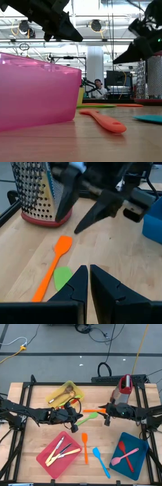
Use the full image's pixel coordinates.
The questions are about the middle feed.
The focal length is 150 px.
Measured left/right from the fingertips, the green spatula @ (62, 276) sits 3.5 centimetres left.
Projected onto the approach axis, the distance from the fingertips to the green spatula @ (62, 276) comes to 18.1 centimetres.
